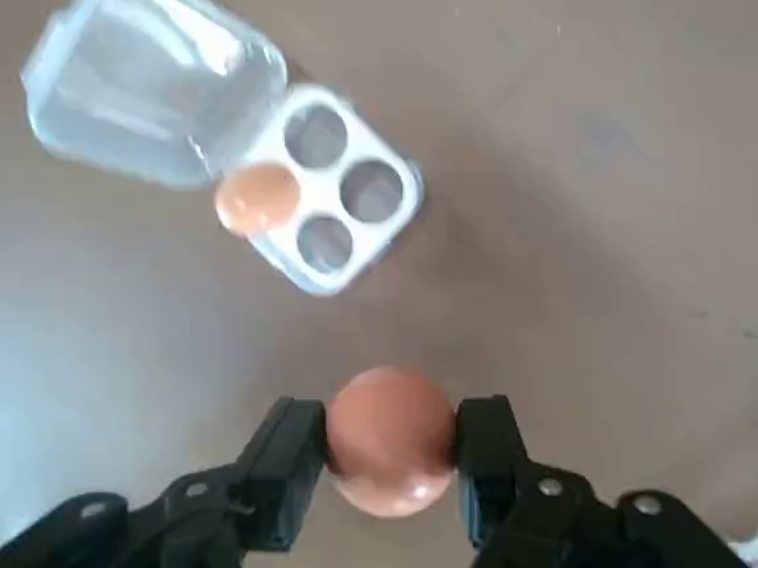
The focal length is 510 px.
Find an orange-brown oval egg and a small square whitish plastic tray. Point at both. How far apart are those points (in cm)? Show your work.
Orange-brown oval egg: pixel (392, 442), depth: about 12.4 cm
Small square whitish plastic tray: pixel (349, 193), depth: about 32.2 cm
Gap across the image: about 9.4 cm
Depth gap = 32.2 - 12.4 = 19.8 cm
Distance = sqrt(gap across the image^2 + depth gap^2) = sqrt(9.4^2 + 19.8^2) = 21.9 cm
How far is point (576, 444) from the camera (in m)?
0.353
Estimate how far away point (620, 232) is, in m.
0.313
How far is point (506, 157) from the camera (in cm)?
31.5
